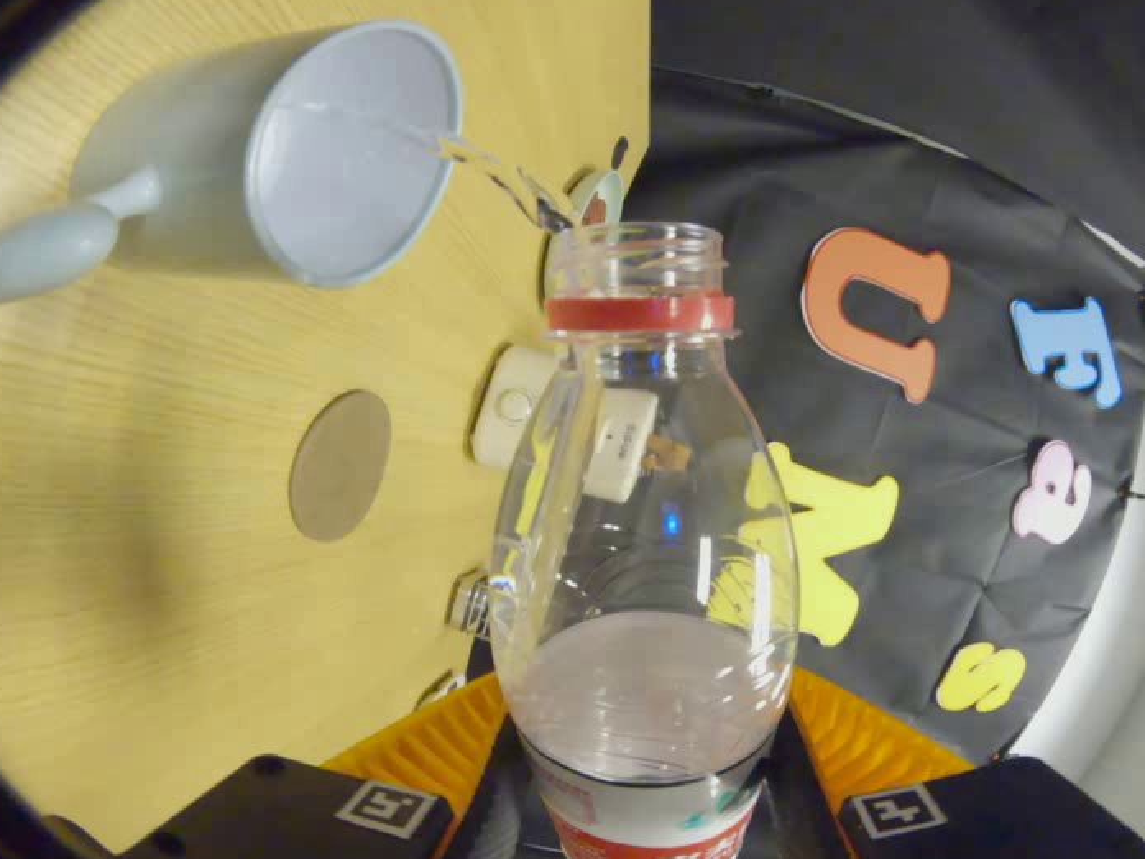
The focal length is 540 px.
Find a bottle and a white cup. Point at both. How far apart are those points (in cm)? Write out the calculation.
Bottle: at (643, 574), depth ≈ 8.9 cm
White cup: at (322, 199), depth ≈ 9.2 cm
Difference across the image ≈ 11.6 cm
Depth difference = 9.2 - 8.9 = 0.3 cm
Total distance = √(difference across the image² + depth difference²) = √(11.6² + 0.3²) = 11.6 cm
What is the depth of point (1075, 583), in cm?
100.4
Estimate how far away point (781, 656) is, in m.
0.098
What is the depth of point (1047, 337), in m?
0.955
